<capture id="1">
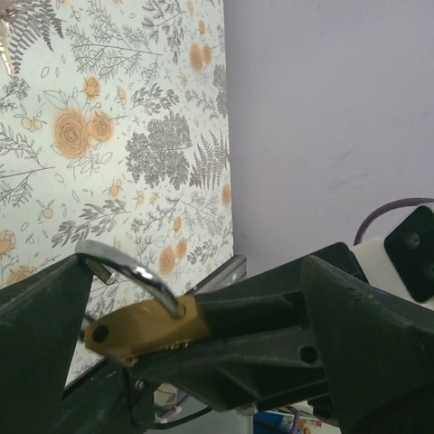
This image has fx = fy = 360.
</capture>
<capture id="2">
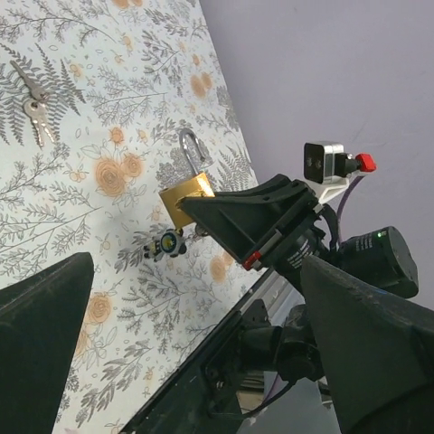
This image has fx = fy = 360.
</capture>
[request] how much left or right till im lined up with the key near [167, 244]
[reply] 1.2 inches to the left
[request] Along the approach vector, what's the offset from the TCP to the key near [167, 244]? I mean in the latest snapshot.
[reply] 5.0 inches
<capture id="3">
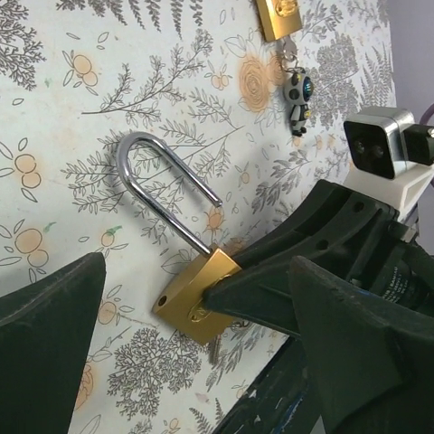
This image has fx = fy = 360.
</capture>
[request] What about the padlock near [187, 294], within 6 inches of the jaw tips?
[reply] yes
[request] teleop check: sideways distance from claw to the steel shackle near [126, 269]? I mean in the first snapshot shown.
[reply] 0.9 inches to the left
